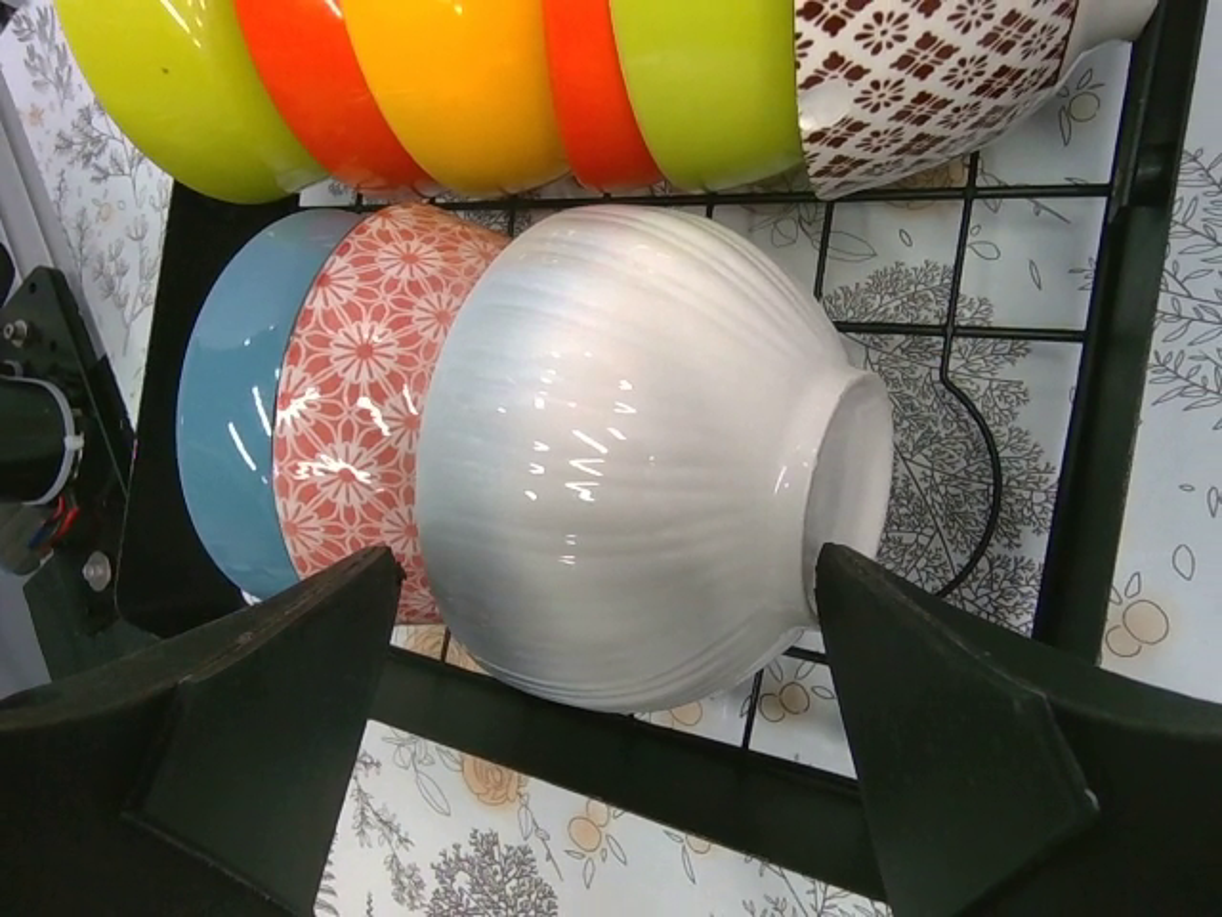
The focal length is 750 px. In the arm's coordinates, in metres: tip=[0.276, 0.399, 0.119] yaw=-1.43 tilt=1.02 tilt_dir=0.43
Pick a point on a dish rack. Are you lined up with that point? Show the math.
Dish rack: pixel (749, 801)
Spot straight below the gripper: (604, 563)
Error right in the image ~ 0.014 m
Error up in the image ~ -0.062 m
Image right, in the arm's axes = (cos(yaw), sin(yaw)) = (cos(-1.43), sin(-1.43)) = (0.140, -0.990)
Image up, in the arm's axes = (-sin(yaw), cos(yaw)) = (0.990, 0.140)
Move = error right * image right + error up * image up = 0.014 * (0.140, -0.990) + (-0.062) * (0.990, 0.140) = (-0.059, -0.023) m
Goal = tip + move = (0.276, 0.399) + (-0.059, -0.023) = (0.217, 0.376) m
Length of the move = sqrt((-0.059)**2 + (-0.023)**2) = 0.063 m
Lined up (within 0.02 m)? 0.063 >= 0.02, so no
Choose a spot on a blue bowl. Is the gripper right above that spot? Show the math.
Blue bowl: pixel (243, 325)
Spot straight below the gripper: (604, 563)
Error right in the image ~ -0.082 m
Error up in the image ~ 0.052 m
Image right, in the arm's axes = (cos(yaw), sin(yaw)) = (cos(-1.43), sin(-1.43)) = (0.140, -0.990)
Image up, in the arm's axes = (-sin(yaw), cos(yaw)) = (0.990, 0.140)
Move = error right * image right + error up * image up = -0.082 * (0.140, -0.990) + 0.052 * (0.990, 0.140) = (0.040, 0.088) m
Goal = tip + move = (0.276, 0.399) + (0.040, 0.088) = (0.316, 0.487) m
Length of the move = sqrt(0.040**2 + 0.088**2) = 0.097 m
Lined up (within 0.02 m)? 0.097 >= 0.02, so no
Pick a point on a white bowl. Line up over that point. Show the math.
White bowl: pixel (652, 434)
Spot straight below the gripper: (604, 563)
Error right in the image ~ 0.017 m
Error up in the image ~ 0.023 m
Image right, in the arm's axes = (cos(yaw), sin(yaw)) = (cos(-1.43), sin(-1.43)) = (0.140, -0.990)
Image up, in the arm's axes = (-sin(yaw), cos(yaw)) = (0.990, 0.140)
Move = error right * image right + error up * image up = 0.017 * (0.140, -0.990) + 0.023 * (0.990, 0.140) = (0.025, -0.014) m
Goal = tip + move = (0.276, 0.399) + (0.025, -0.014) = (0.301, 0.385) m
Length of the move = sqrt(0.025**2 + (-0.014)**2) = 0.029 m
Lined up before moving (within 0.02 m)? 0.029 >= 0.02, so no
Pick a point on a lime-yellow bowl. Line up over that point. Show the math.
Lime-yellow bowl: pixel (167, 67)
Spot straight below the gripper: (604, 563)
Error right in the image ~ -0.132 m
Error up in the image ~ 0.136 m
Image right, in the arm's axes = (cos(yaw), sin(yaw)) = (cos(-1.43), sin(-1.43)) = (0.140, -0.990)
Image up, in the arm's axes = (-sin(yaw), cos(yaw)) = (0.990, 0.140)
Move = error right * image right + error up * image up = -0.132 * (0.140, -0.990) + 0.136 * (0.990, 0.140) = (0.116, 0.150) m
Goal = tip + move = (0.276, 0.399) + (0.116, 0.150) = (0.392, 0.549) m
Length of the move = sqrt(0.116**2 + 0.150**2) = 0.190 m
Lined up before moving (within 0.02 m)? 0.190 >= 0.02, so no
